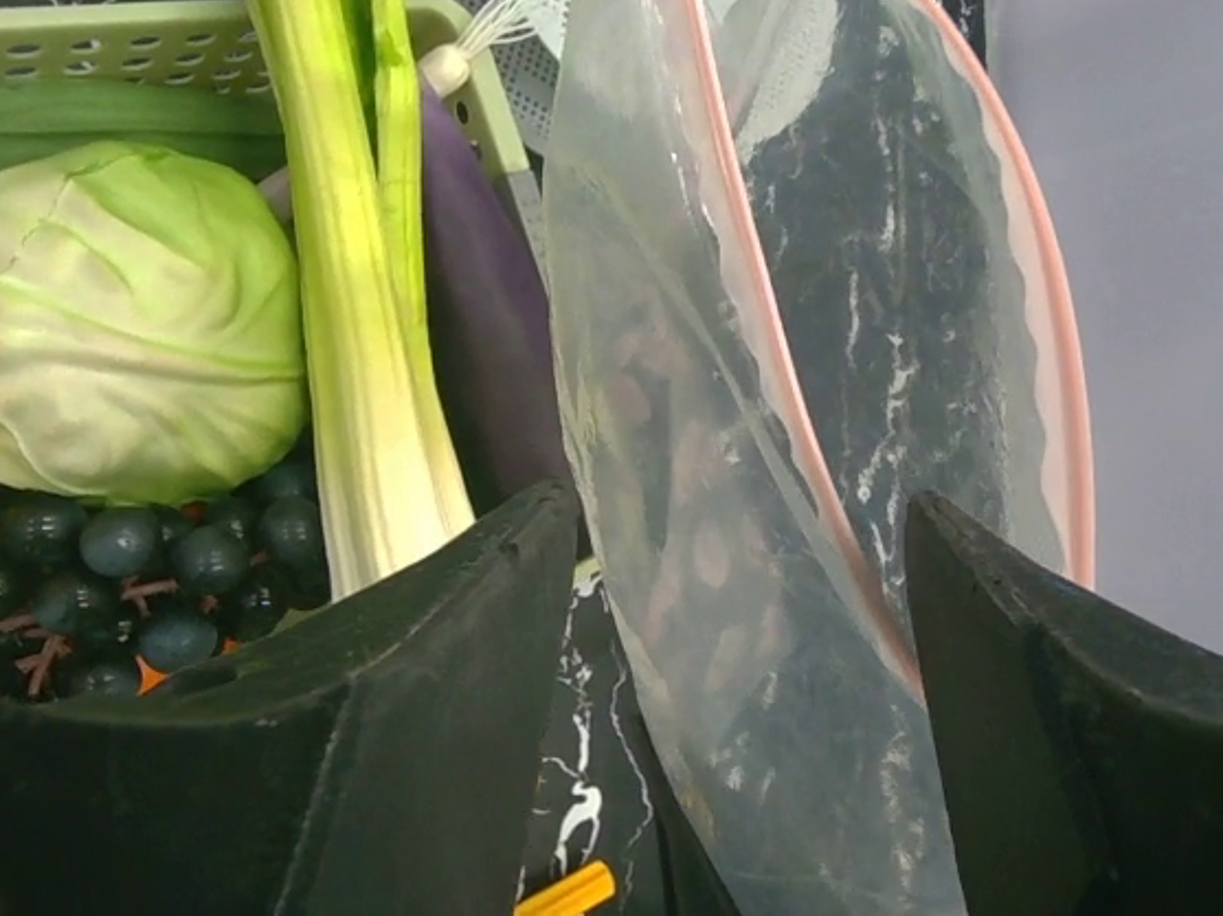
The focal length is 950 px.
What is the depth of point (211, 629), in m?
0.256
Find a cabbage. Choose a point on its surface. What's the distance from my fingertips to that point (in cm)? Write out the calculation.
Where the fingertips would meet: at (733, 511), depth ≈ 14.9 cm
Cabbage: at (110, 365), depth ≈ 21.8 cm
Ahead = object depth − fingertip depth = 21.8 − 14.9 = 6.9 cm
Right of the fingertips ≈ -14.6 cm
Down from the fingertips ≈ -2.5 cm
Distance = √(ahead² + right² + down²) = √(6.9² + (-14.6)² + (-2.5)²) = 16.3 cm
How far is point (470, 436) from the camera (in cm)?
31.3
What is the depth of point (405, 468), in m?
0.252
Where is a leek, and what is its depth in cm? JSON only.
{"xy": [394, 497], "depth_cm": 24.9}
